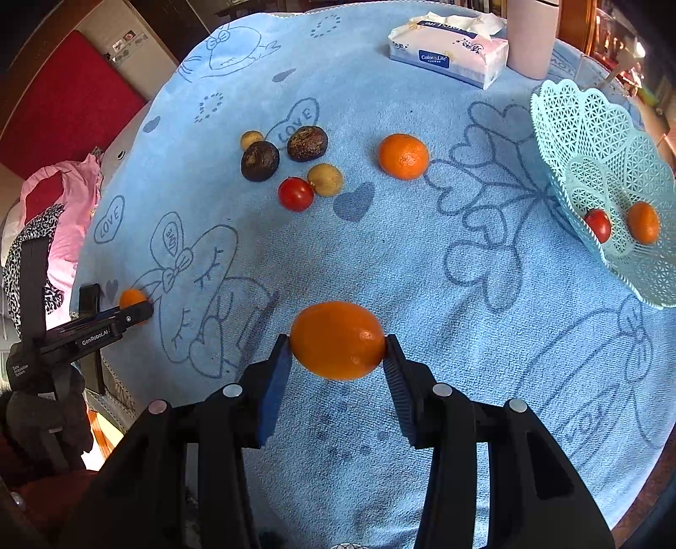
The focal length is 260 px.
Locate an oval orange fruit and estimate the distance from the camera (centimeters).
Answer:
(338, 340), 10.6 centimeters

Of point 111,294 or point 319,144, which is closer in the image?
point 319,144

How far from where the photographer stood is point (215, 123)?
0.287 metres

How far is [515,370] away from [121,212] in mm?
476

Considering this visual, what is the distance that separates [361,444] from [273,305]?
0.394ft

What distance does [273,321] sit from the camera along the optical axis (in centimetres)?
19.0

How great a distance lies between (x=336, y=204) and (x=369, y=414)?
0.519ft

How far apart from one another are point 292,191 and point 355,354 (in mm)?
138

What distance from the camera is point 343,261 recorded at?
0.621ft

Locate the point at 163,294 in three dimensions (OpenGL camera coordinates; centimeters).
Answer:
(-18.0, -1.8, -23.0)

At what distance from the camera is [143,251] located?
26.0 centimetres

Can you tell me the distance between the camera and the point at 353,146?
215 mm

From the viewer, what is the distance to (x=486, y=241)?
0.162 meters

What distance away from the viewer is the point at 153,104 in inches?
11.64

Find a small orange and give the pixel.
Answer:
(643, 223)

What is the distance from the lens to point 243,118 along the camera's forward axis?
0.272 meters

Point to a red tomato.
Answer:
[296, 193]

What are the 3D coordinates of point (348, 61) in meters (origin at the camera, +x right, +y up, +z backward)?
(0.018, 0.280, -0.252)

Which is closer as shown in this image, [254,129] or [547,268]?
[547,268]

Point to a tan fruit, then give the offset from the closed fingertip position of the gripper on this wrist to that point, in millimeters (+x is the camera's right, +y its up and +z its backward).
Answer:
(324,180), offset (-9, 110, -60)

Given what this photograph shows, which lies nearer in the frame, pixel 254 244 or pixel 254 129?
pixel 254 244
